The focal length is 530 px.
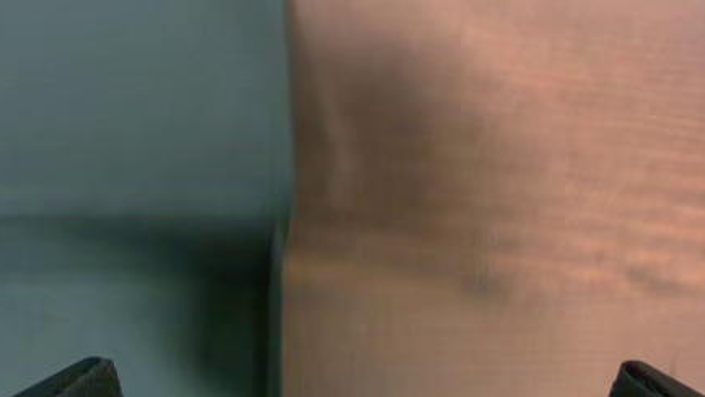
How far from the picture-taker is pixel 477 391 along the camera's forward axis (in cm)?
21.2

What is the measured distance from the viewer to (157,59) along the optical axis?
23.0 cm

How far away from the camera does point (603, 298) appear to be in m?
0.23

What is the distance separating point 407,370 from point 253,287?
0.07 meters

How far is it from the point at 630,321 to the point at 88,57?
262 millimetres

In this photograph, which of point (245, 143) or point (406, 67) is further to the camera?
point (406, 67)

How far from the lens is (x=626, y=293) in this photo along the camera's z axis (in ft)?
0.78

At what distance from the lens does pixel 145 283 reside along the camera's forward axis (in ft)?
0.66

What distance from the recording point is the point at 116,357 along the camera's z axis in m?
0.19

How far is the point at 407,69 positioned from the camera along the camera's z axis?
0.822 feet

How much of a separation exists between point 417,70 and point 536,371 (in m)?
0.14

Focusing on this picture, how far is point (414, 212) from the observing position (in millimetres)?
230

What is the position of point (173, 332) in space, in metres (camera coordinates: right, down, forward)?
(-0.067, 0.050, 0.199)

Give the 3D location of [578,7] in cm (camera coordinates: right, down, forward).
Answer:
(12.2, -10.3, 28.2)

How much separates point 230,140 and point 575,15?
19.4 centimetres

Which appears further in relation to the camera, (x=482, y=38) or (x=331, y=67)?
(x=482, y=38)

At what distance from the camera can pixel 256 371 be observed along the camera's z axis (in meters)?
0.20

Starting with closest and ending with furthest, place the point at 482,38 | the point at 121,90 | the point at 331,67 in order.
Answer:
the point at 121,90, the point at 331,67, the point at 482,38

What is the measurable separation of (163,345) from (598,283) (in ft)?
0.61

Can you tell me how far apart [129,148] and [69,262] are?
0.05 meters

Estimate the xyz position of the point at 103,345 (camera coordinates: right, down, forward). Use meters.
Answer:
(-0.091, 0.054, 0.193)

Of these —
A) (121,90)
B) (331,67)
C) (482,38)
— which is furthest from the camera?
(482,38)

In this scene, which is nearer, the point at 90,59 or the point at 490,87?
the point at 90,59
